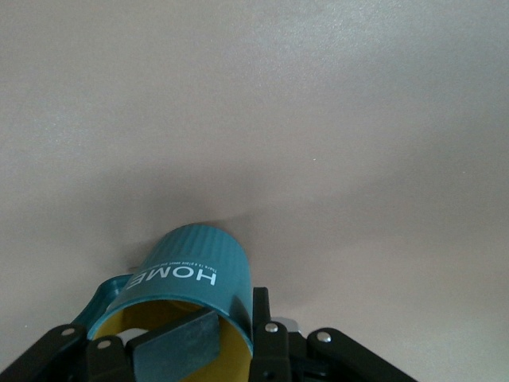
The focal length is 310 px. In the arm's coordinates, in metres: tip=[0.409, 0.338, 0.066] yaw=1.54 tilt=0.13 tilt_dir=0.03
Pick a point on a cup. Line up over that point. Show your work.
Cup: at (191, 259)
Spot straight below the gripper: (238, 269)
Offset right in the picture ≈ -0.024 m
Offset up in the picture ≈ 0.023 m
Picture right, in the arm's axes = (cos(yaw), sin(yaw)) = (cos(1.54), sin(1.54)) = (0.031, 1.000)
Picture up, in the arm's axes = (-sin(yaw), cos(yaw)) = (-1.000, 0.031)
Move = offset right × picture right + offset up × picture up = -0.024 × (0.031, 1.000) + 0.023 × (-1.000, 0.031) = (-0.024, -0.023) m
Goal = tip + move = (0.409, 0.338) + (-0.024, -0.023) = (0.385, 0.315) m
Distance to move = √((-0.024)² + (-0.023)²) = 0.033 m
Already lined up (within 0.02 m)? 0.033 ≥ 0.02, so no
